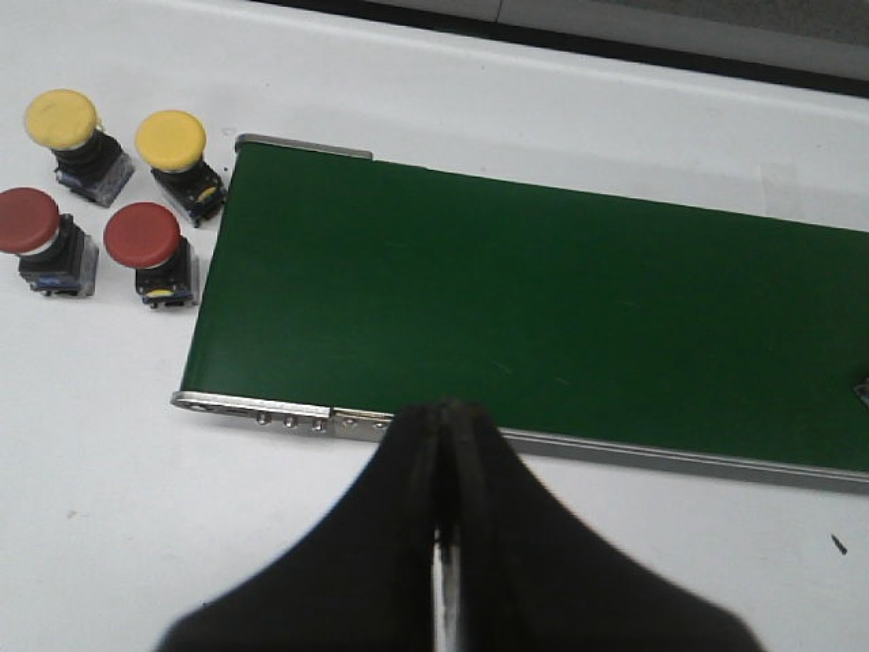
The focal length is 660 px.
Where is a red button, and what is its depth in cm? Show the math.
Location: (143, 234)
Edge pixels: (141, 203), (141, 268)
Apparent size = 268 - 203 = 65 px
Physical size ≈ 3.7 cm
Depth = focal length * physical size / apparent size = 660 * 3.7 / 65 = 37.6 cm
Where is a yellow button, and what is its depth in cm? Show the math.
Location: (170, 136)
Edge pixels: (136, 140), (205, 140)
Apparent size = 205 - 136 = 69 px
Physical size ≈ 3.7 cm
Depth = focal length * physical size / apparent size = 660 * 3.7 / 69 = 35.4 cm
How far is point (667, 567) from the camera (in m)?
0.397
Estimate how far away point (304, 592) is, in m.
0.064
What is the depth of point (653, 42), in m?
0.528
